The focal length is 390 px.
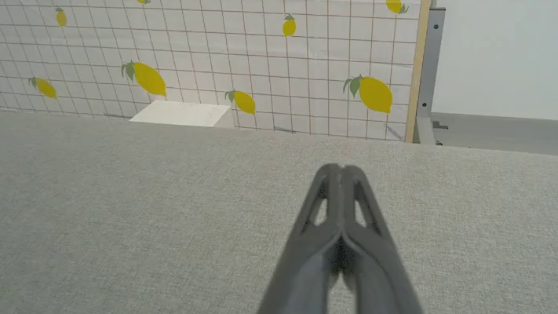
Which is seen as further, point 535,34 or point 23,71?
point 23,71

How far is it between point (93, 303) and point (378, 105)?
0.780 meters

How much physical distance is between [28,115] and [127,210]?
1.044 ft

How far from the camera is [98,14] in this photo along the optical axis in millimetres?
1006

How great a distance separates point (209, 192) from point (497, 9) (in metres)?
0.876

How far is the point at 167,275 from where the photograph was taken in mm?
283

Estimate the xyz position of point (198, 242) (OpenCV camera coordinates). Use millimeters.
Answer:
(-60, 65, 305)

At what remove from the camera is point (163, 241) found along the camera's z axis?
1.016ft

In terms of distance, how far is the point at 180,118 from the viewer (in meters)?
1.007

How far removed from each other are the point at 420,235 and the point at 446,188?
2.99 inches

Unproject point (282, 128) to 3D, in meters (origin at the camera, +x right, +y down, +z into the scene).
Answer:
(0.013, -0.074, 1.018)

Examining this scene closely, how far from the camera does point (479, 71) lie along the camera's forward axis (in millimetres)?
963

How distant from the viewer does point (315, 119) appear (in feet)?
3.260

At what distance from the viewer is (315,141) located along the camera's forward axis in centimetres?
43.2

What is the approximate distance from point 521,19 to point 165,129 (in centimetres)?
87.7

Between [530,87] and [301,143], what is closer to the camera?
[301,143]

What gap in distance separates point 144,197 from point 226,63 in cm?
67.6

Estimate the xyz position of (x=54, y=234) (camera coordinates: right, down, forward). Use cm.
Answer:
(-17.6, 6.1, 32.7)

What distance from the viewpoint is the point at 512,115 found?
39.45 inches

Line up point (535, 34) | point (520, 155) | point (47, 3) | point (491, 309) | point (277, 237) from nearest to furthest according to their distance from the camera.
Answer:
point (491, 309) < point (277, 237) < point (520, 155) < point (535, 34) < point (47, 3)

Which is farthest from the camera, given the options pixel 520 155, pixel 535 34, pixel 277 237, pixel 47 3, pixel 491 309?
pixel 47 3

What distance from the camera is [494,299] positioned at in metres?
0.238

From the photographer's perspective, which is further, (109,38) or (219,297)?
(109,38)
